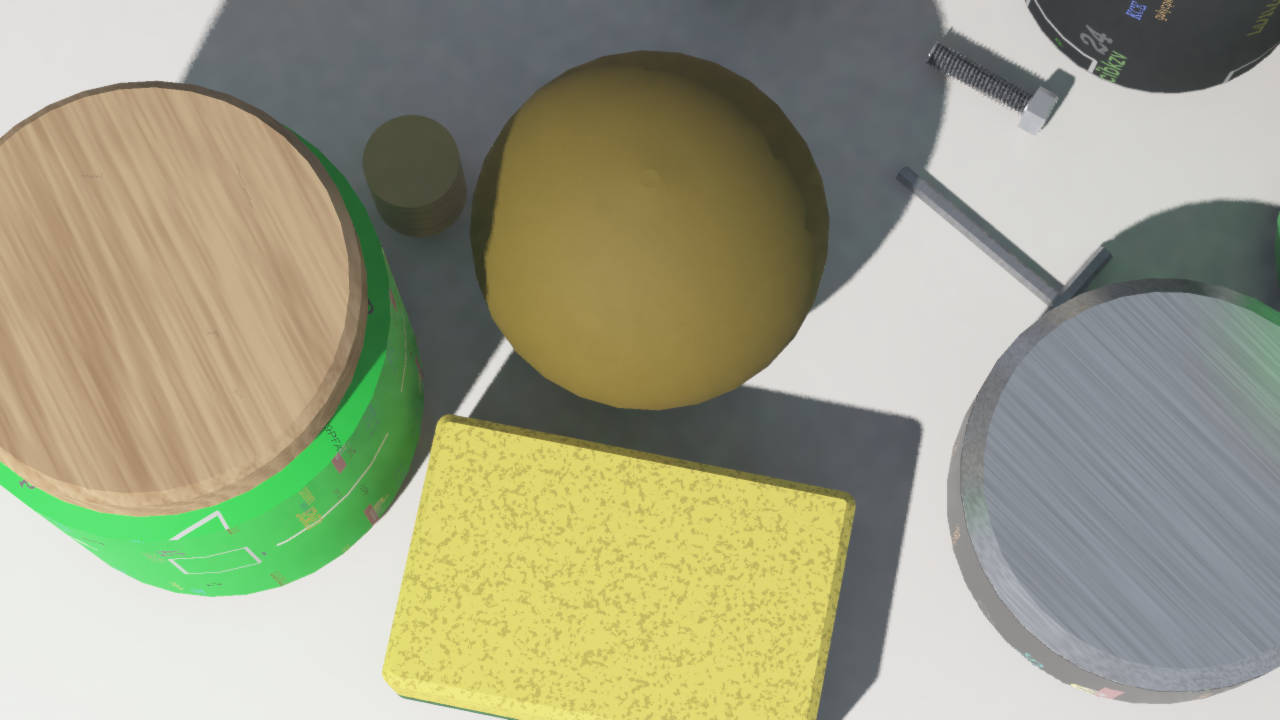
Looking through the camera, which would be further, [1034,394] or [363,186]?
[363,186]

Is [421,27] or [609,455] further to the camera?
[421,27]

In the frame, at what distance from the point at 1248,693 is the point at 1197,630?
0.040m

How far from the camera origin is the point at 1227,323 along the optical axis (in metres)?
0.531

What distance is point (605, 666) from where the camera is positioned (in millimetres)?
521

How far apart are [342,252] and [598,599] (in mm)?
99

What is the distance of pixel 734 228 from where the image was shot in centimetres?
50.1

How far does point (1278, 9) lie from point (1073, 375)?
8.6cm

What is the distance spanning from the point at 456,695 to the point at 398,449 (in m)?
0.051

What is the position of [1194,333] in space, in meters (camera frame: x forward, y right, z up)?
(0.530, 0.113, 0.005)

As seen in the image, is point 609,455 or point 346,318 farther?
point 609,455

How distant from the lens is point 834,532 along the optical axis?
527 mm

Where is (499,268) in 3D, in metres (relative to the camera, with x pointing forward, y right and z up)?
(0.514, -0.028, 0.018)

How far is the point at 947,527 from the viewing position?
21.92 inches

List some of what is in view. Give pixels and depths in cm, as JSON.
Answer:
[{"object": "hex key", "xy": [1000, 251], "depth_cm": 56.7}, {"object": "bolt", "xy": [996, 88], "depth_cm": 57.1}]

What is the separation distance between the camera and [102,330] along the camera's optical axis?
1.521 ft

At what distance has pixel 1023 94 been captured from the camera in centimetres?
57.1

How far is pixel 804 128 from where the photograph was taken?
0.577 meters
